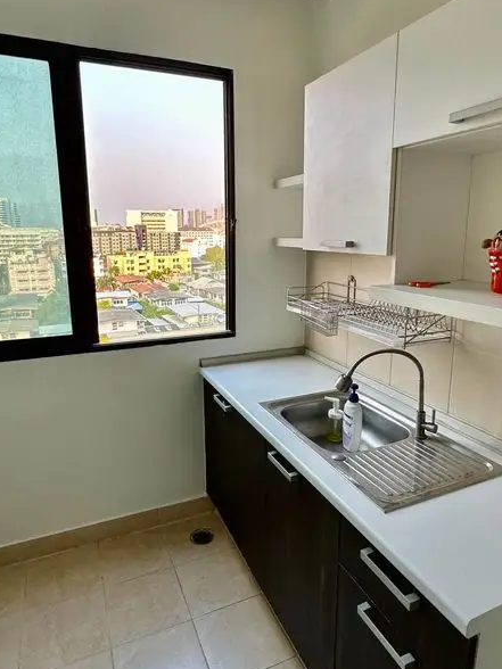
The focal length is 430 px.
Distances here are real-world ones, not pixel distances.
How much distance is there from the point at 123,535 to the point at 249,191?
188cm

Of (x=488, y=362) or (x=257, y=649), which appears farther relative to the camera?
(x=257, y=649)

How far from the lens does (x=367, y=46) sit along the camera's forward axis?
1.82 metres

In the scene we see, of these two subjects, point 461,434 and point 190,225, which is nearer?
point 461,434

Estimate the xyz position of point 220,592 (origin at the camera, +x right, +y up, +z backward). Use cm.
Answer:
(-13, -112, -194)

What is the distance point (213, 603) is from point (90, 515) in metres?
0.78

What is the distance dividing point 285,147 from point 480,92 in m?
1.27

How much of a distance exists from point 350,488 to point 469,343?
67 centimetres

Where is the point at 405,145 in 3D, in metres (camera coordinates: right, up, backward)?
(0.47, 0.57, -1.28)

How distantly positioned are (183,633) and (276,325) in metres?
1.44

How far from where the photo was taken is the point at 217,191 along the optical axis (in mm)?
2136

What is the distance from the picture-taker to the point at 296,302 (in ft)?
6.90

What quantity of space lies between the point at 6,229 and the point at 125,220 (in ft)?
1.60

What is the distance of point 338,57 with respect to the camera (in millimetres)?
1980

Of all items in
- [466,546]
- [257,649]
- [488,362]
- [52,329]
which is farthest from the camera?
[52,329]

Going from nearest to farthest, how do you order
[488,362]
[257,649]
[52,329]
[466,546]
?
[466,546], [488,362], [257,649], [52,329]

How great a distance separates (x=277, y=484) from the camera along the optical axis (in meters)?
1.56

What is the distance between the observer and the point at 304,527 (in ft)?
4.60

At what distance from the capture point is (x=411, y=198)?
4.53ft

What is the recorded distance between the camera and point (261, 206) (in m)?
2.20

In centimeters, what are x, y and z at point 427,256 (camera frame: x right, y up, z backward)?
(60, 26, -144)

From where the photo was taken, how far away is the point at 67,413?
6.82 ft

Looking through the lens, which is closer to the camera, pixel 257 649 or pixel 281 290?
pixel 257 649
